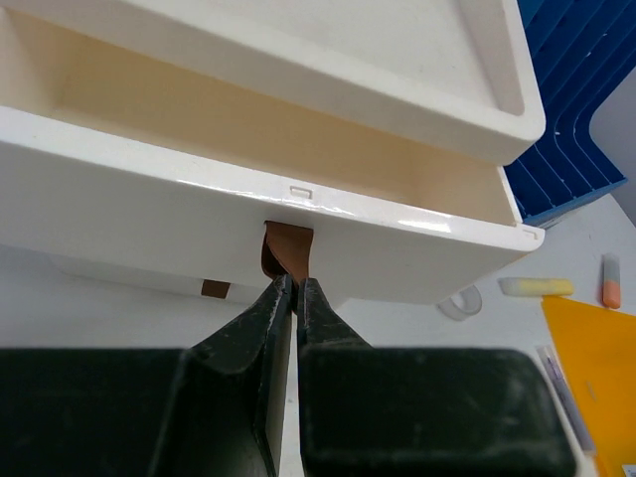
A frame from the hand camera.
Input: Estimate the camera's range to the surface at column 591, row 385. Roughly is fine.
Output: It's about 47 centimetres away.
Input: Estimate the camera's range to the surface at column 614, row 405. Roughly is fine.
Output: It's about 47 centimetres away.
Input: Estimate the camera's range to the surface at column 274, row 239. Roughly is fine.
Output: It's about 15 centimetres away.
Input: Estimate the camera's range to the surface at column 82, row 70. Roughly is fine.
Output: It's about 22 centimetres away.
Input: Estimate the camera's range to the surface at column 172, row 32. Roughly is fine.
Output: It's about 15 centimetres away.
